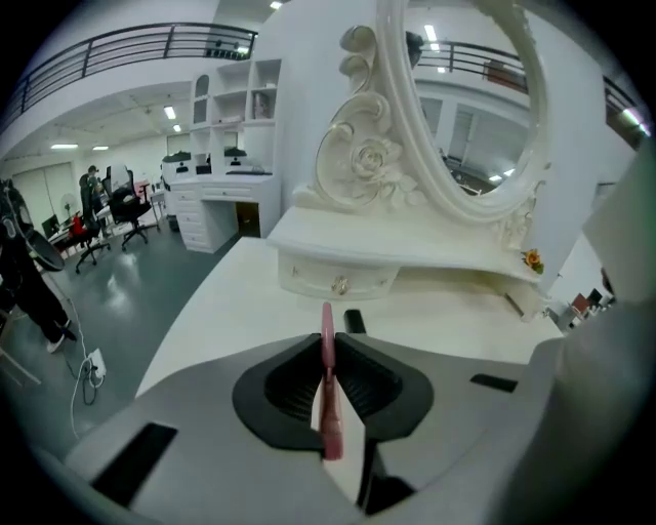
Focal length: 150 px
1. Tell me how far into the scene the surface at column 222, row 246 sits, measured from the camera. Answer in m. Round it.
1.57 meters
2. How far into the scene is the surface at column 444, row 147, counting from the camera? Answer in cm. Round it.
185 centimeters
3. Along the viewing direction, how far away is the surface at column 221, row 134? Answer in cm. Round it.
116 centimeters
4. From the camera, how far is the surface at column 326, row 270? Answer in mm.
196 millimeters
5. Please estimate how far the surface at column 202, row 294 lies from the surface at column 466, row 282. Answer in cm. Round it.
56 centimeters
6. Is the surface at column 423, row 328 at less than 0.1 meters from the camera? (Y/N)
N
